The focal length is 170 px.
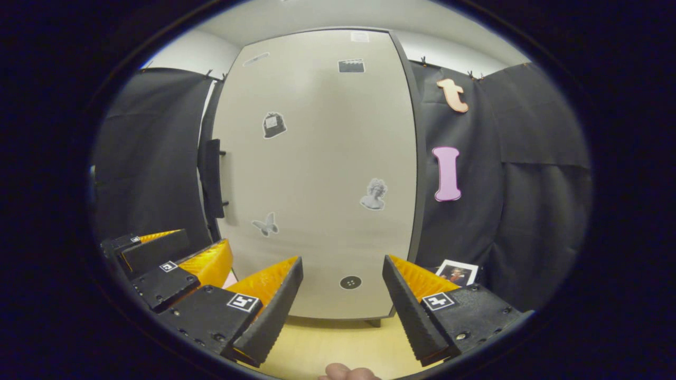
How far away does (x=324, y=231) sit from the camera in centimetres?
26.0

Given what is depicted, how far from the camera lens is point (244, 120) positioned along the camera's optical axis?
0.233m

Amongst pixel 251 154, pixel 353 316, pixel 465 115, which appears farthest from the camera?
pixel 465 115

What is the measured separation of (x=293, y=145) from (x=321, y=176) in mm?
68

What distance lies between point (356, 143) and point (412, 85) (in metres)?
0.171

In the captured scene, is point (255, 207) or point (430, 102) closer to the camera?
point (255, 207)

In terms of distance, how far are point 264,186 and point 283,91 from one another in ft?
0.615

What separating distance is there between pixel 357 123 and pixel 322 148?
68 mm

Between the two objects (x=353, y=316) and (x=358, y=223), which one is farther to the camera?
(x=353, y=316)

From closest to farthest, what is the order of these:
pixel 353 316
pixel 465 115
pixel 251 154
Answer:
pixel 251 154 < pixel 353 316 < pixel 465 115

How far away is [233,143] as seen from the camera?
241 mm

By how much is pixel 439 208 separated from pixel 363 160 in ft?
2.368

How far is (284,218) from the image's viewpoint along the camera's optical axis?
25.9cm

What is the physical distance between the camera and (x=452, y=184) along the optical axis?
73.4 cm

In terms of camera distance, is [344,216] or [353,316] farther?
[353,316]

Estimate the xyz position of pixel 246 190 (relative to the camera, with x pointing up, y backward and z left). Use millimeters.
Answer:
(8, -254, 156)

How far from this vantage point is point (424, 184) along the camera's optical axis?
245mm

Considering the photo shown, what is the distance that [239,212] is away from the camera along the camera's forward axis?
26.0 cm

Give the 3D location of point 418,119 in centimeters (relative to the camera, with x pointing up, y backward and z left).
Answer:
(13.9, -22.9, -12.9)

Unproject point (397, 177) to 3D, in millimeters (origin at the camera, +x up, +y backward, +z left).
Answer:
(28, -243, -88)

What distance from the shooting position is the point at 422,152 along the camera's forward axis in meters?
0.237

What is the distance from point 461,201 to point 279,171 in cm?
89.9

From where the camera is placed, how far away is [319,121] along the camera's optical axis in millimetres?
233
